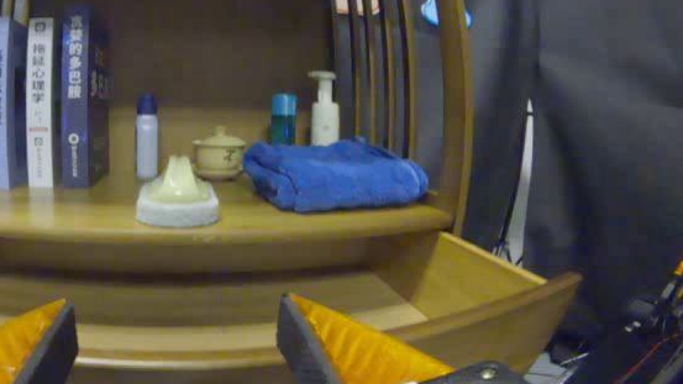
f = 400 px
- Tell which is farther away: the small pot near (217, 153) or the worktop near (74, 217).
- the small pot
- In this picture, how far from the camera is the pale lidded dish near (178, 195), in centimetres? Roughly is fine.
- It's 33 centimetres away.
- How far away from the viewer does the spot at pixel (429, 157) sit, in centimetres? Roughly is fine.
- It's about 93 centimetres away.
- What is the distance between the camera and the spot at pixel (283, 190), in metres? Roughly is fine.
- About 0.41 metres.
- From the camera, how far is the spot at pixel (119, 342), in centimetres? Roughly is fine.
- 31 centimetres or so.
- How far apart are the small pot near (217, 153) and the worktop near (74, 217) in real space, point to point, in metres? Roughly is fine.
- About 0.27 metres.
